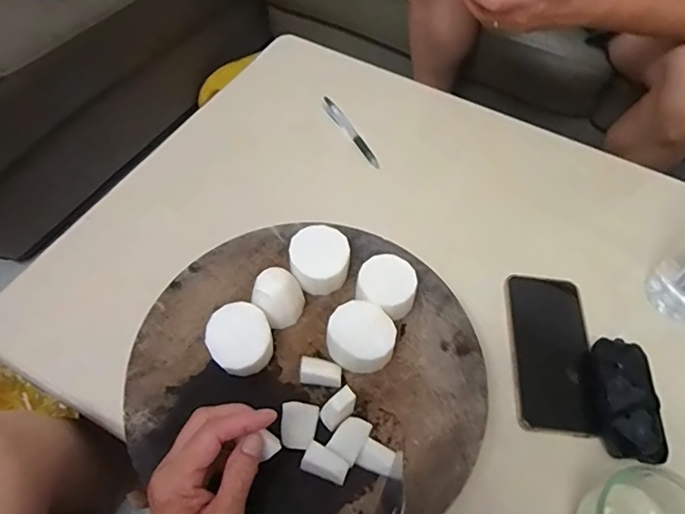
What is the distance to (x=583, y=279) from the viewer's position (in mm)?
696

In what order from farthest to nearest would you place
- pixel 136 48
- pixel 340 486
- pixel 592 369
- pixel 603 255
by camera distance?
pixel 136 48 → pixel 603 255 → pixel 592 369 → pixel 340 486

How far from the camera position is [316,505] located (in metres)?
0.389

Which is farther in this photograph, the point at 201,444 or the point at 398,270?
the point at 398,270

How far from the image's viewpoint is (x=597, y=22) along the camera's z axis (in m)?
0.665

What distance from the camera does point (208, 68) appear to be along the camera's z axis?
1.243 m

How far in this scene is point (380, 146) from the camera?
750 mm

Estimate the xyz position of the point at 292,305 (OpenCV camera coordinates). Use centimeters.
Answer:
(-4.6, 4.4, 46.0)

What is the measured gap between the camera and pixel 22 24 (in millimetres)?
861

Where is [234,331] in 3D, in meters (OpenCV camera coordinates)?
(-0.090, 0.063, 0.424)

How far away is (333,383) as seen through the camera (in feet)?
1.415

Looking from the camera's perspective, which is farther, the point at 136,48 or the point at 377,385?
the point at 136,48

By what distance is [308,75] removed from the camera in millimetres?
700

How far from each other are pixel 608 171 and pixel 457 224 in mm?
215

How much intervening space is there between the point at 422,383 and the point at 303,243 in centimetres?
16.8

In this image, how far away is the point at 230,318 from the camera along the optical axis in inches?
16.94

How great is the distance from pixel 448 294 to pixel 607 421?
18.3 centimetres

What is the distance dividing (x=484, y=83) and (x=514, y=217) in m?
0.473

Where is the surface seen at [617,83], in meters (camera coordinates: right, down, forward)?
(0.545, -0.344, 0.999)

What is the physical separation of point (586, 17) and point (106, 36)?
2.700ft

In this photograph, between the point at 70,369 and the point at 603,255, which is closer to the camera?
the point at 70,369

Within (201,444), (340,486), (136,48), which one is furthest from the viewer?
(136,48)

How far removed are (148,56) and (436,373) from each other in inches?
38.15
